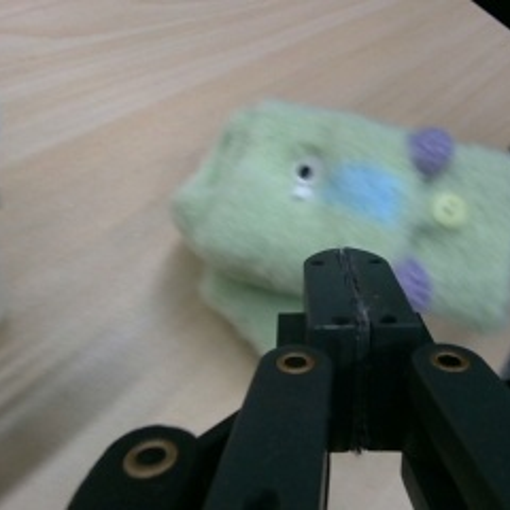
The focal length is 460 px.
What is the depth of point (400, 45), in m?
0.315
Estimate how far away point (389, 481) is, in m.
0.154
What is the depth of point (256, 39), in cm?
26.0
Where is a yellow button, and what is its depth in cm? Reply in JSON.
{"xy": [447, 207], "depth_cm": 13.6}
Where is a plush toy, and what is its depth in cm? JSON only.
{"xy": [317, 179], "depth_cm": 14.0}
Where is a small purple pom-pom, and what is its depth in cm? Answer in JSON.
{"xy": [432, 143], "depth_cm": 14.0}
